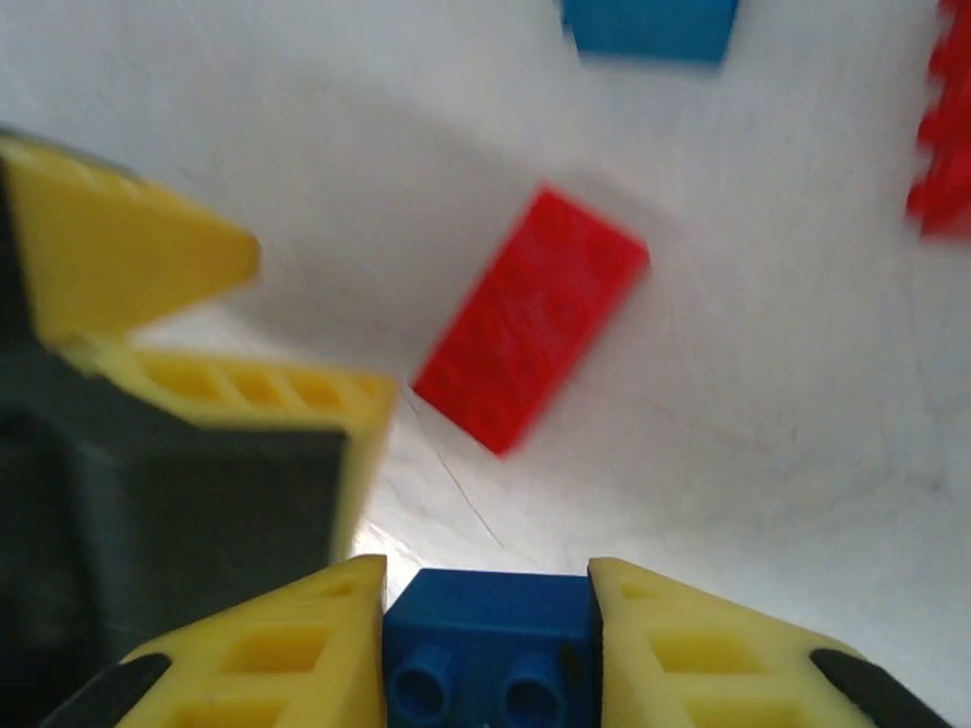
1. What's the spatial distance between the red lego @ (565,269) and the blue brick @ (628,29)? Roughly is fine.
6 centimetres
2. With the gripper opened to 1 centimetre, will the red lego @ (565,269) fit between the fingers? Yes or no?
no
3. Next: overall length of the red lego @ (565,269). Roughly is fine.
6 centimetres
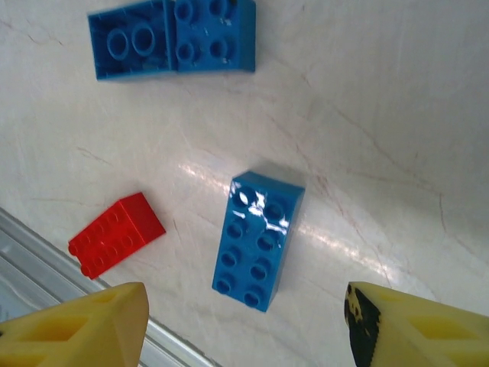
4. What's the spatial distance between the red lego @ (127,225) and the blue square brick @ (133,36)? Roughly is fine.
10 centimetres
